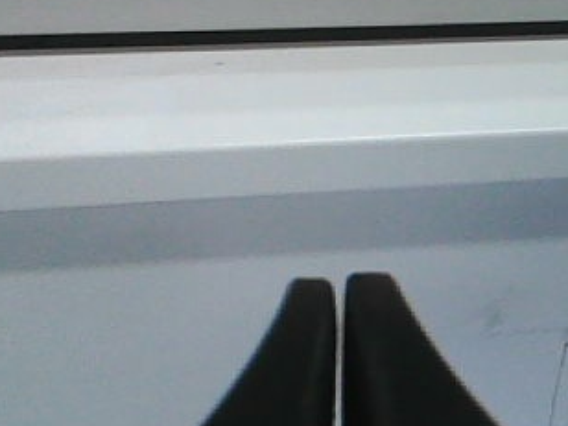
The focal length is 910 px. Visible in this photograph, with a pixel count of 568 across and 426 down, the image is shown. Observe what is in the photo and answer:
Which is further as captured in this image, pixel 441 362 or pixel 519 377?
pixel 519 377

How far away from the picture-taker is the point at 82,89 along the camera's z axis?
0.300 meters

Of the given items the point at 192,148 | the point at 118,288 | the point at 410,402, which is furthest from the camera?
the point at 118,288

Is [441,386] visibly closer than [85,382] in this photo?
Yes

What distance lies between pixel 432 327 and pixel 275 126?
10.8 centimetres

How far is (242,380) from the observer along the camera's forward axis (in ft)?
0.304

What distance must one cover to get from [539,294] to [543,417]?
64 millimetres

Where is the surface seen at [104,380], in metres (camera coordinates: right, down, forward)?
(-0.064, 0.059, 0.339)

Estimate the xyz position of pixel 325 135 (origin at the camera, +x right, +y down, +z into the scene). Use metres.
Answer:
(0.013, -0.024, 0.287)

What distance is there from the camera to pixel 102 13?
1.020 feet

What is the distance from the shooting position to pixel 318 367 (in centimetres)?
9.4

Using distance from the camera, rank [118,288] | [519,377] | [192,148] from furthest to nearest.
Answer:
[519,377] → [118,288] → [192,148]

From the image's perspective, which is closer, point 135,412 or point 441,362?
point 441,362

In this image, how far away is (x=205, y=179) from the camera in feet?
0.948

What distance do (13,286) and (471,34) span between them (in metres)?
0.185

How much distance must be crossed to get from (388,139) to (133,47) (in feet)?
0.328

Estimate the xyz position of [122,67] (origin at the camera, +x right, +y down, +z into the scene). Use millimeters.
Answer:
(-55, -50, 309)

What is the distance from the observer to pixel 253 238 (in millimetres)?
313

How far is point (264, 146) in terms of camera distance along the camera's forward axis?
28.5cm

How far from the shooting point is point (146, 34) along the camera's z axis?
0.320m

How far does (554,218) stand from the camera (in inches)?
12.84

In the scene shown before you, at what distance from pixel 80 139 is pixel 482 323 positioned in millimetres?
165
